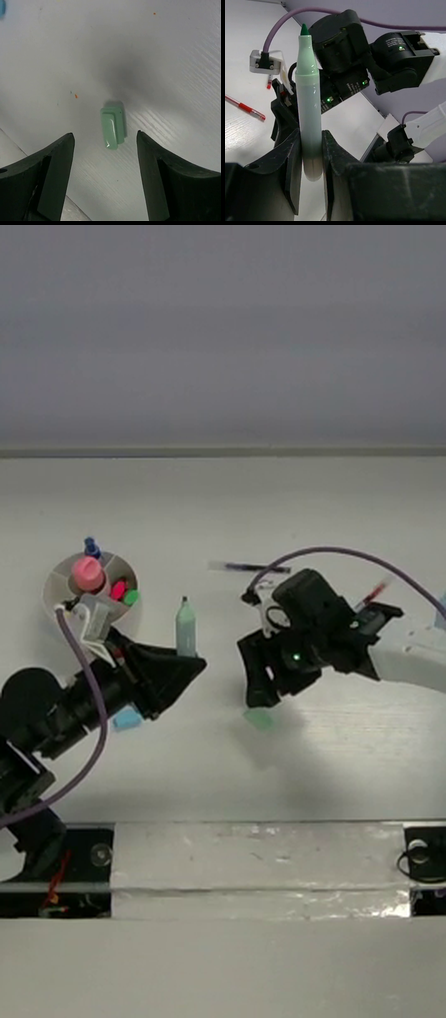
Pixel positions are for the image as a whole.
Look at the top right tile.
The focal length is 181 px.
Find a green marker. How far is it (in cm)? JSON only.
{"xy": [309, 106], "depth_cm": 10.3}
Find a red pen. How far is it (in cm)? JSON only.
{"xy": [233, 102], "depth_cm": 39.9}
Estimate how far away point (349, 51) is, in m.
0.23
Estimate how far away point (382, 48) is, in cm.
25.4
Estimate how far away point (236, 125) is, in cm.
37.5
